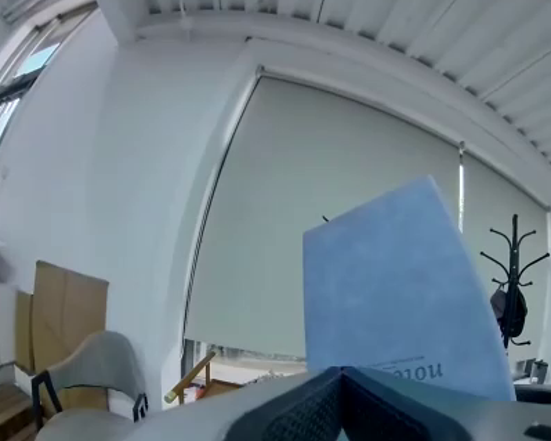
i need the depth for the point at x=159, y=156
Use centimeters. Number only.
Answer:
111.8
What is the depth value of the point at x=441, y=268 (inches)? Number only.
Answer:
4.0
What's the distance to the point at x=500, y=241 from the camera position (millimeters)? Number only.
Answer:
1116
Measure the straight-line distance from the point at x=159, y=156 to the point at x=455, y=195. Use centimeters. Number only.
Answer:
194.8
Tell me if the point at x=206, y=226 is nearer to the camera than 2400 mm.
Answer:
yes
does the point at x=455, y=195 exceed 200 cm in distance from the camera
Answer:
no
